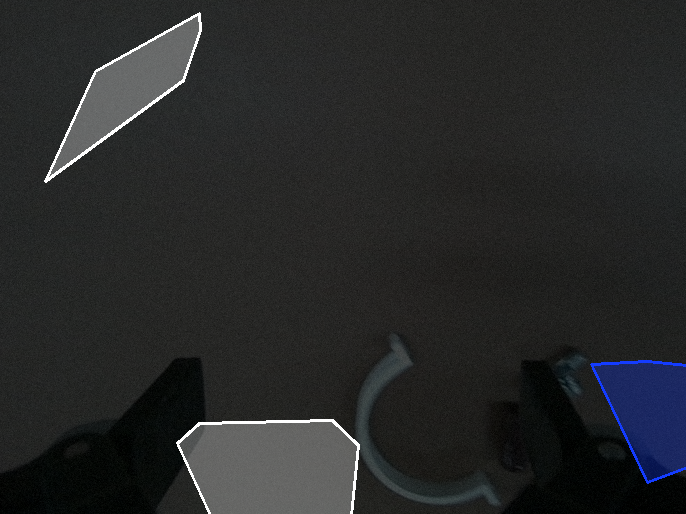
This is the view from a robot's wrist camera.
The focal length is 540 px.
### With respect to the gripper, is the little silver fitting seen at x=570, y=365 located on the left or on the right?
right

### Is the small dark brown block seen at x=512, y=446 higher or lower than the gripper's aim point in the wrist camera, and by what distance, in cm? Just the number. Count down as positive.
22.7

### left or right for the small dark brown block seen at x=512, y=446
right

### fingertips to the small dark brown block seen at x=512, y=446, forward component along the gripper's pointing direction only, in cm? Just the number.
35.1

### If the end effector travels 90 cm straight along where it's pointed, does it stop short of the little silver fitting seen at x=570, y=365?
No.

